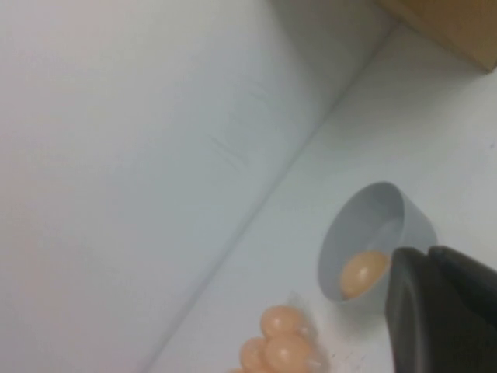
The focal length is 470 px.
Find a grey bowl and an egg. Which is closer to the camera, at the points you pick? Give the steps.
Grey bowl: pixel (378, 219), depth: about 47.0 cm
Egg: pixel (366, 267), depth: about 40.8 cm
Depths: 40.8 < 47.0
Closer: egg
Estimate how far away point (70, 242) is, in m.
0.79
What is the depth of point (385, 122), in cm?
56.4
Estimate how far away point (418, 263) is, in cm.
10.3
